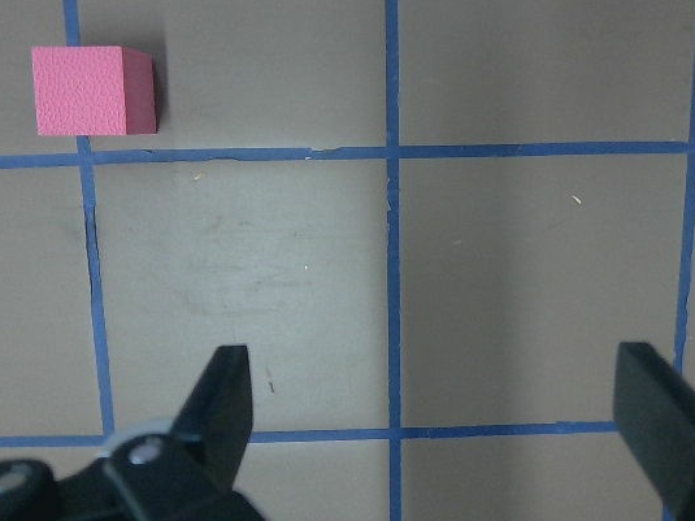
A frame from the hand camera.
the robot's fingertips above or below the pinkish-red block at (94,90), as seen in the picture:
below
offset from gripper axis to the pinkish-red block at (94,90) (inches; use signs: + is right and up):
(-8.5, 2.5)
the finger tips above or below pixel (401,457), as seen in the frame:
above
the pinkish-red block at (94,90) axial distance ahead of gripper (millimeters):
262
